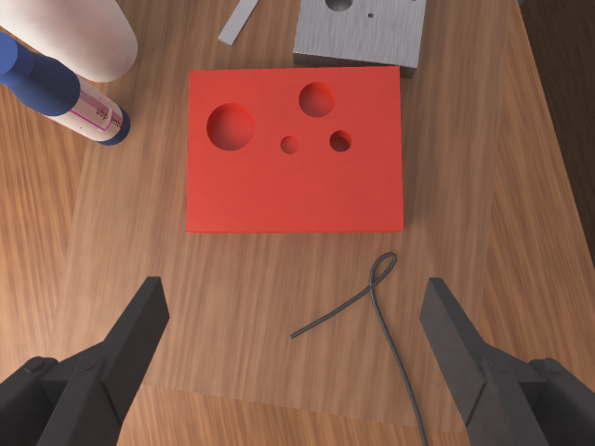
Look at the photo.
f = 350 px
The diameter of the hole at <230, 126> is 45 mm.
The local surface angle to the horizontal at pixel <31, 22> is 89 deg.
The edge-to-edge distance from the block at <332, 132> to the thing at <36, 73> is 69 mm.
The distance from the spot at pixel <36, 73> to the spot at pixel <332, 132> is 227 mm.
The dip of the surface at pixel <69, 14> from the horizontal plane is 89 deg.
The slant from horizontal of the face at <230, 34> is 1 deg.
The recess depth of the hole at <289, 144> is 6 mm.
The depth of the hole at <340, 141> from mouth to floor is 20 mm.
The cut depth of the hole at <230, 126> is 15 mm.
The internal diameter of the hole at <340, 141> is 20 mm.
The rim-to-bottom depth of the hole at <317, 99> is 13 mm.
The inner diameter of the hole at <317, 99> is 34 mm.
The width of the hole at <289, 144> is 17 mm.
